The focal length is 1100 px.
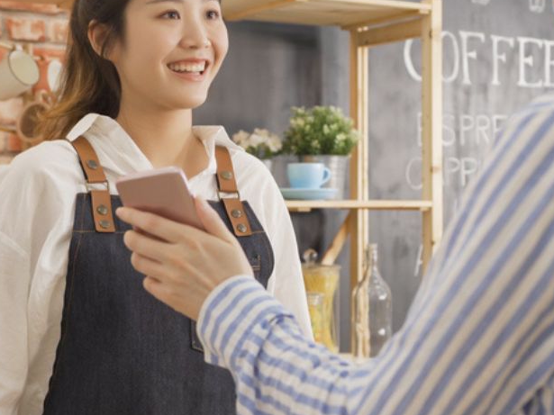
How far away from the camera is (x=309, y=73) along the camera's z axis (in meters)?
3.49

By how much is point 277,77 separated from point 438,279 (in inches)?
105

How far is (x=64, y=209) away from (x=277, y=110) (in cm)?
168

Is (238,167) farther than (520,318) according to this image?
Yes

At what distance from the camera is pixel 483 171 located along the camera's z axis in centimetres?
83

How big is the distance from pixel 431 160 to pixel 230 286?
231cm

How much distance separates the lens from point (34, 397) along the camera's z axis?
1.83 metres

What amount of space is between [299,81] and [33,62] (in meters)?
0.92

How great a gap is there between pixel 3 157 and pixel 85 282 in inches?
52.2

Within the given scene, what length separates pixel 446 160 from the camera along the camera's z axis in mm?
3733

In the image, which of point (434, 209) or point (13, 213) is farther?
point (434, 209)

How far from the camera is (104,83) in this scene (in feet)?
6.87

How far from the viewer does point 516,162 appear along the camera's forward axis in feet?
2.62

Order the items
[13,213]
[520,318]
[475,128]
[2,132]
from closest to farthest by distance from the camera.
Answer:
[520,318] → [13,213] → [2,132] → [475,128]

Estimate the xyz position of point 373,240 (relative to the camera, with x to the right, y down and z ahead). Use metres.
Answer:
(0.31, 0.11, 3.57)

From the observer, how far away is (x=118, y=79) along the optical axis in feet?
6.82

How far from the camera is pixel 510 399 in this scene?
0.82 meters

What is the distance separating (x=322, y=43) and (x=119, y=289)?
185 centimetres

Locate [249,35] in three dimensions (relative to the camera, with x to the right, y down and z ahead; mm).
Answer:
(-86, -532, 3405)

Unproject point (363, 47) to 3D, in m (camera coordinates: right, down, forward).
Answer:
(0.28, -0.51, 3.49)

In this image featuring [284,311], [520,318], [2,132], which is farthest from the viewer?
[2,132]

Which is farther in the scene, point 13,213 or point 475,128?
point 475,128

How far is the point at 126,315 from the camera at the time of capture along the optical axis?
1.84m
